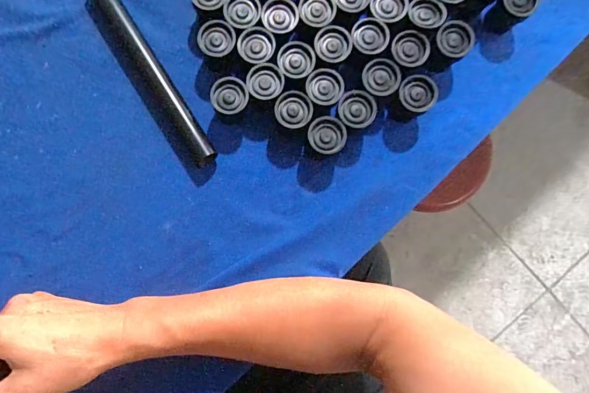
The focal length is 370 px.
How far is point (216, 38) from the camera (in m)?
0.345
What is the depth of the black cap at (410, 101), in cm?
35.5
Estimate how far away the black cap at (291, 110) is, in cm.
35.6
